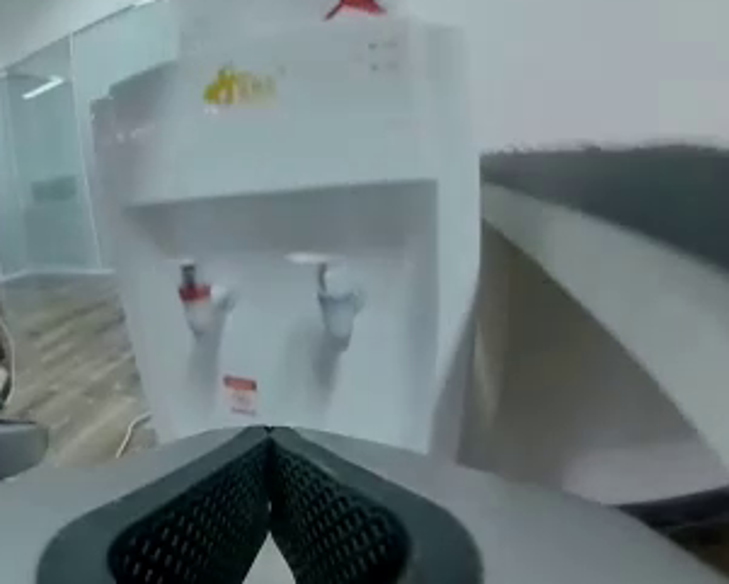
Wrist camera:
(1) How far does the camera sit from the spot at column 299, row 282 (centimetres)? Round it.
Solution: That's 27 centimetres.
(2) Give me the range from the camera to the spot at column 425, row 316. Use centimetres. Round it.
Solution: Estimated at 27 centimetres.
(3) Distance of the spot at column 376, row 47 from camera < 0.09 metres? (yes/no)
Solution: No.
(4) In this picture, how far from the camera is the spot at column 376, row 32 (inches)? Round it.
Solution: Depth: 7 inches.
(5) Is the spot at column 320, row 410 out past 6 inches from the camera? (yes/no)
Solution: Yes.
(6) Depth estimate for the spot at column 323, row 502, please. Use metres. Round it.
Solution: Somewhere near 0.09 metres.
